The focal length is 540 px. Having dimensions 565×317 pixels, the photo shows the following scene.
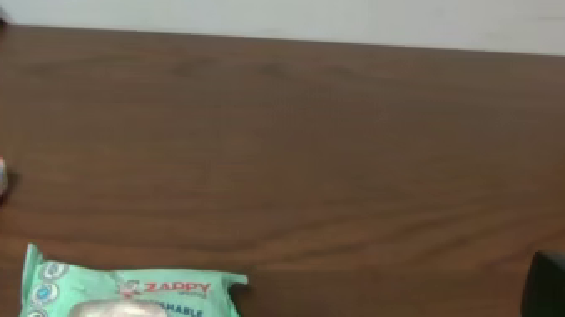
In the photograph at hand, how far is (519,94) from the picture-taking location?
22.09 inches

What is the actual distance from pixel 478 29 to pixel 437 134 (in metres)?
0.216

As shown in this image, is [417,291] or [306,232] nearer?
[417,291]

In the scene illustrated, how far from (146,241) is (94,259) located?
0.107ft

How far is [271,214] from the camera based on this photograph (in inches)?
14.39

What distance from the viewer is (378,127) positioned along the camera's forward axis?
474mm

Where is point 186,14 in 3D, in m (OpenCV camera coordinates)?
(-0.105, -0.157, 0.573)

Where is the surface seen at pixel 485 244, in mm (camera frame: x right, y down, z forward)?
(131, 55, 370)

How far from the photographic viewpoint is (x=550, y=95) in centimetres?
57.0

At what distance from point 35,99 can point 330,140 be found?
250mm

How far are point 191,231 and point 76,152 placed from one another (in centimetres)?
11.7

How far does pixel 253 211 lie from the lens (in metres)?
0.366

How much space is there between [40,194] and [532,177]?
14.40 inches

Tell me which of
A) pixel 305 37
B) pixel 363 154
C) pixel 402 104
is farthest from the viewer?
pixel 305 37

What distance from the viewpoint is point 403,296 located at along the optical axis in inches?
12.80

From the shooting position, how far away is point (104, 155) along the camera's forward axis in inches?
15.42

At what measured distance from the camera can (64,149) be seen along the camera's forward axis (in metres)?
0.393

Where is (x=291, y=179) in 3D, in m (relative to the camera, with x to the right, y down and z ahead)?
(0.006, 0.014, 0.399)

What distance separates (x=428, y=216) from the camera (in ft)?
1.266

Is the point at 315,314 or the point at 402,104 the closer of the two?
the point at 315,314

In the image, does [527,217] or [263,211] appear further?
[527,217]

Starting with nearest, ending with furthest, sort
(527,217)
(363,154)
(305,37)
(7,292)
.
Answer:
(7,292) → (527,217) → (363,154) → (305,37)

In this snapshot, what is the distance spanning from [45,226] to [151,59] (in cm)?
24.3
